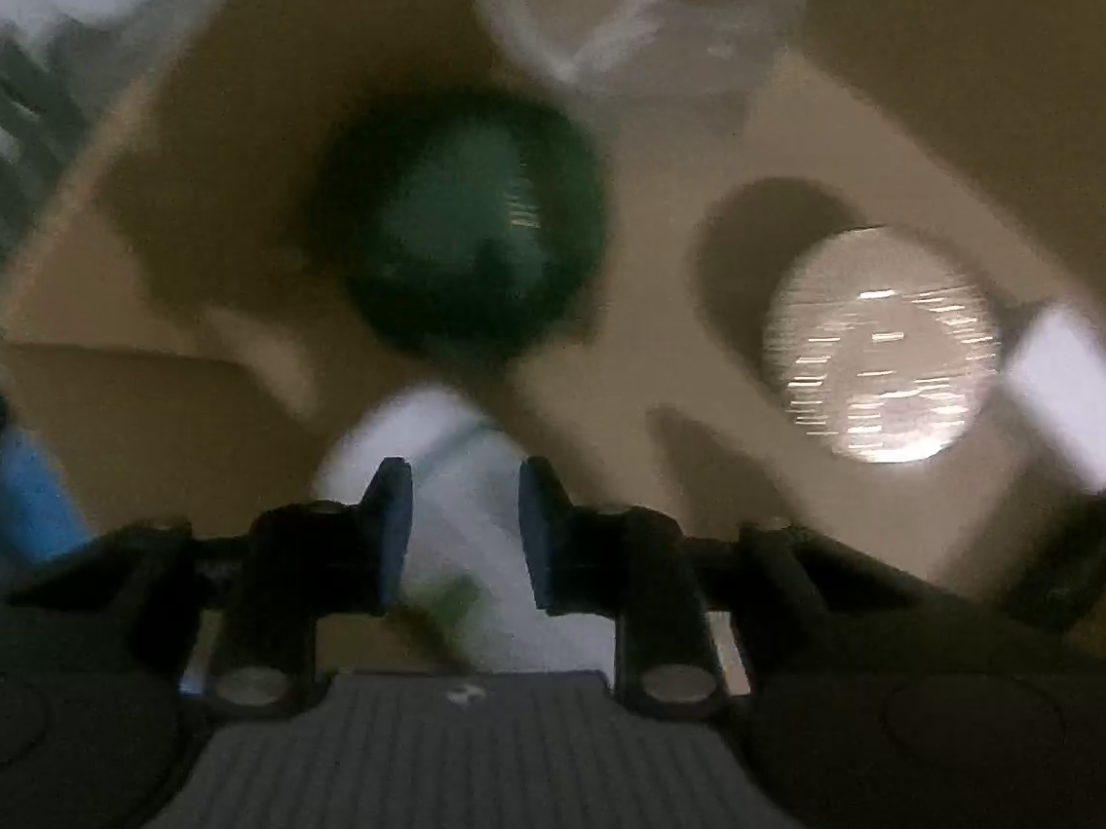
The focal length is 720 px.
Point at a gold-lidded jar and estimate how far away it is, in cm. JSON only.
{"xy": [878, 349], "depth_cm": 16.0}
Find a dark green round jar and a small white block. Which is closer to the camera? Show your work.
Dark green round jar: pixel (464, 232), depth ≈ 18.6 cm
Small white block: pixel (1078, 388), depth ≈ 14.3 cm
Depths: 14.3 < 18.6
Answer: small white block
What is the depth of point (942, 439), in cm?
14.8
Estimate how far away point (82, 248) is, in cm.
15.9
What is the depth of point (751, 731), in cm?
5.1
